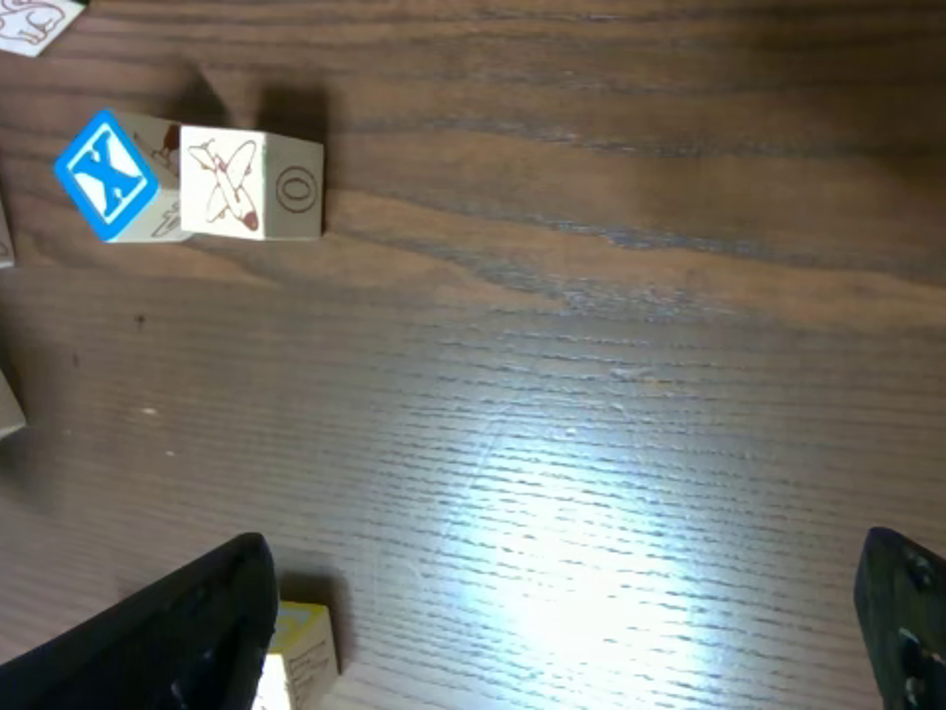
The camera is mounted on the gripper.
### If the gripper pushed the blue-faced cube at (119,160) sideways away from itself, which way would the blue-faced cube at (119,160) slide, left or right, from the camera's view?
left

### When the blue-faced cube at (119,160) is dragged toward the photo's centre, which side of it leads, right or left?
right

